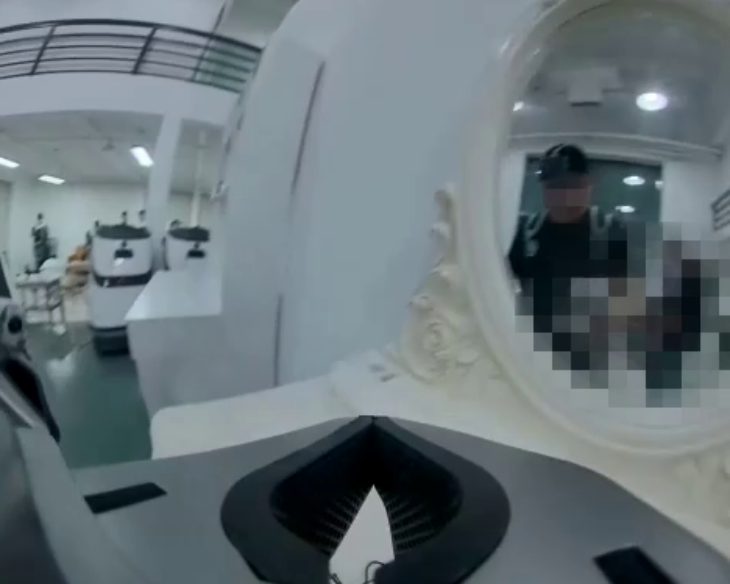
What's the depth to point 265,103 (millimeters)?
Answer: 740 mm.
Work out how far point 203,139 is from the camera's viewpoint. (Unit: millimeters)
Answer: 2740 mm.
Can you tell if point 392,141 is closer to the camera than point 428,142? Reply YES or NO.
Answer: NO.
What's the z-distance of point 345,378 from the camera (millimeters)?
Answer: 373 mm.
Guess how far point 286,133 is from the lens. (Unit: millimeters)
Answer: 822 mm.
